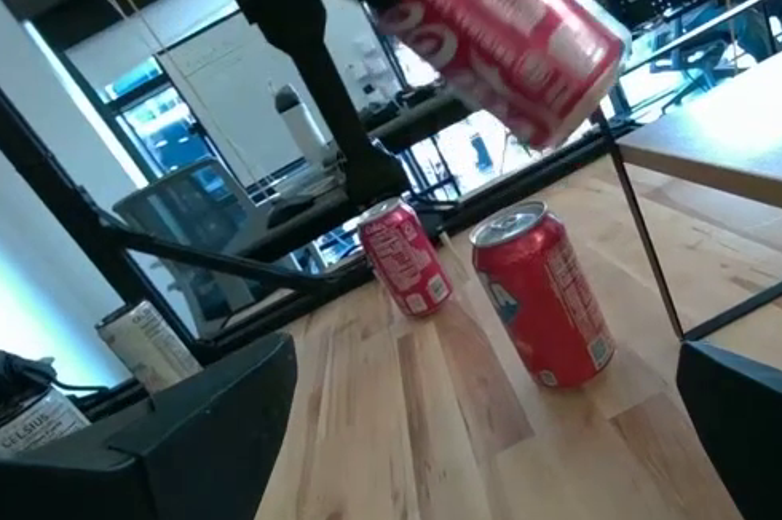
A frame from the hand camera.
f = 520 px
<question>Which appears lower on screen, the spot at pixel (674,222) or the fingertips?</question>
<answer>the fingertips</answer>
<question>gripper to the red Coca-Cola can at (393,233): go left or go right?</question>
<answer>left</answer>
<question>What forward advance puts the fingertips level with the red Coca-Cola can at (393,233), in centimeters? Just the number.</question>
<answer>41.4</answer>
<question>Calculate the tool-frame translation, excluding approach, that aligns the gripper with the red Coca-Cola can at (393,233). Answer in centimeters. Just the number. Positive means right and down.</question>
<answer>[-7.0, 9.3]</answer>
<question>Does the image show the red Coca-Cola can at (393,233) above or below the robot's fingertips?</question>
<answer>above</answer>
